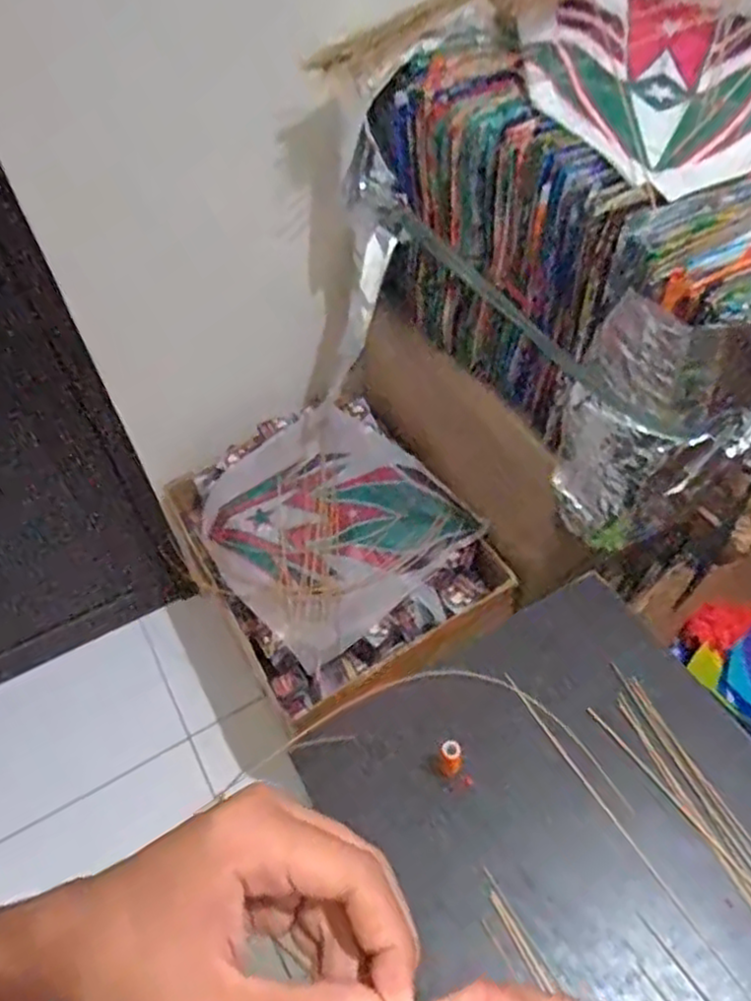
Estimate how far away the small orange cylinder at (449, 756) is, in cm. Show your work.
Edges: (450, 740), (450, 777)
Physical span ≈ 3.5 cm
Span in pixels = 777 - 740 = 37 px
Focal length ≈ 700 px
Depth = focal length · physical span / span in pixels = 700 · 3.5 / 37 = 66.2 cm
